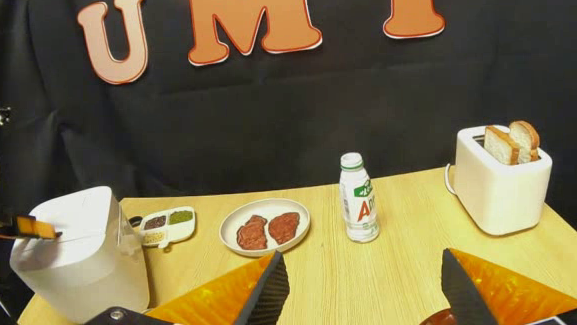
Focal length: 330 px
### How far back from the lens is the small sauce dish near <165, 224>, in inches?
30.6 inches

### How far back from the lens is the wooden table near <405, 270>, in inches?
19.1 inches

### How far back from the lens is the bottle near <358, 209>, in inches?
21.5 inches

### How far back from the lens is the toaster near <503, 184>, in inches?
16.6 inches

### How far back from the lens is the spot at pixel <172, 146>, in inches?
38.2 inches

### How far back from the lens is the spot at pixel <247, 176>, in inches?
38.4 inches

